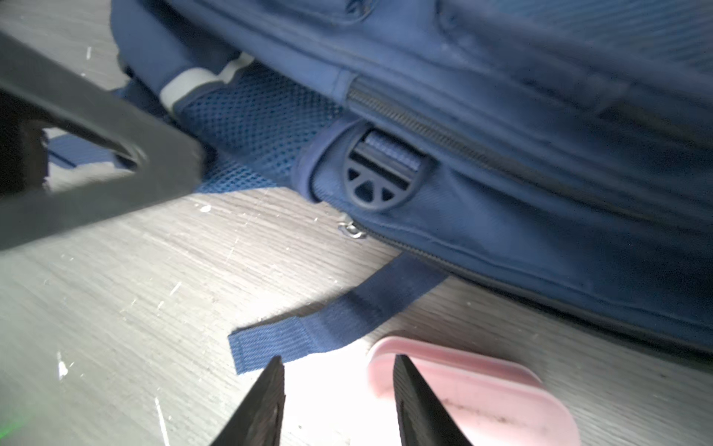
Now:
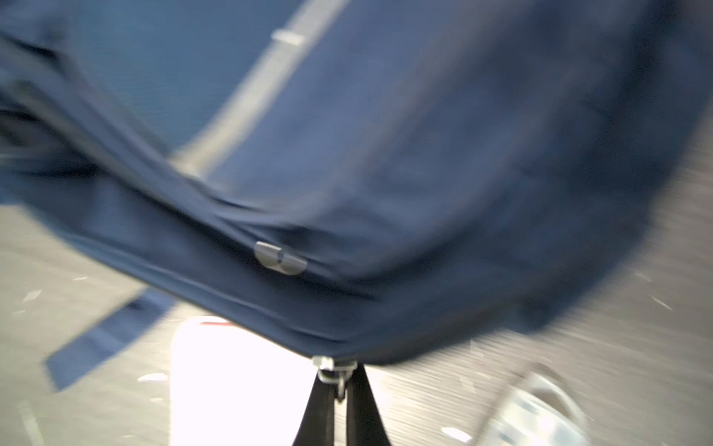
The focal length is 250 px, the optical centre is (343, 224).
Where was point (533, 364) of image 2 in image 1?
out of view
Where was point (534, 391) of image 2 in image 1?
out of view
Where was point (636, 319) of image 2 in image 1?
out of view
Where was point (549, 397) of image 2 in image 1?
out of view
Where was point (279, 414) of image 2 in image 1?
out of view
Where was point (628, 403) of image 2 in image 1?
out of view
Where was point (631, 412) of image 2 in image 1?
out of view
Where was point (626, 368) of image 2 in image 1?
out of view
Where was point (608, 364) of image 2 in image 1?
out of view
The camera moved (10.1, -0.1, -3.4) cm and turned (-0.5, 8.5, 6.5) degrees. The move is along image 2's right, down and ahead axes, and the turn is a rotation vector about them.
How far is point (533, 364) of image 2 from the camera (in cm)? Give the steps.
Match in image 1: out of view, so can't triangulate
Depth ≈ 15.4 cm
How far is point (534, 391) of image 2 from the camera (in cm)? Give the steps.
Match in image 1: out of view, so can't triangulate
Depth ≈ 15.3 cm
